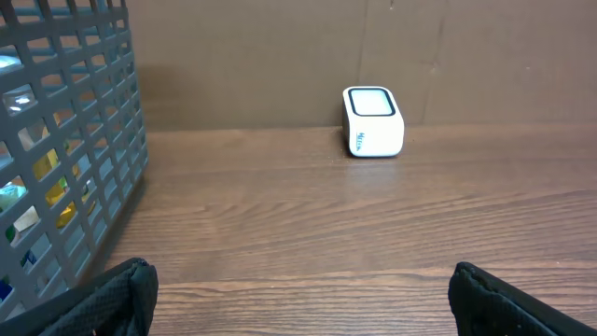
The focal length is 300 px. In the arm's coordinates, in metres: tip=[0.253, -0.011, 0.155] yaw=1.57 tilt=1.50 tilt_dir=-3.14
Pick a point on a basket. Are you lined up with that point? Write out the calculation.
Basket: at (77, 104)
Spot straight below the gripper: below the picture
Offset right in the picture ≈ -0.178 m
Offset up in the picture ≈ 0.168 m
Picture right, in the arm's axes = (cos(yaw), sin(yaw)) = (cos(1.57), sin(1.57)) = (0.001, 1.000)
Picture up, in the arm's axes = (-sin(yaw), cos(yaw)) = (-1.000, 0.001)
Move = offset right × picture right + offset up × picture up = -0.178 × (0.001, 1.000) + 0.168 × (-1.000, 0.001) = (-0.168, -0.178) m
Goal = tip + move = (0.253, -0.011) + (-0.168, -0.178) = (0.085, -0.189) m
Length of the move = √((-0.168)² + (-0.178)²) = 0.245 m
Lined up (within 0.02 m)? 0.245 ≥ 0.02, so no
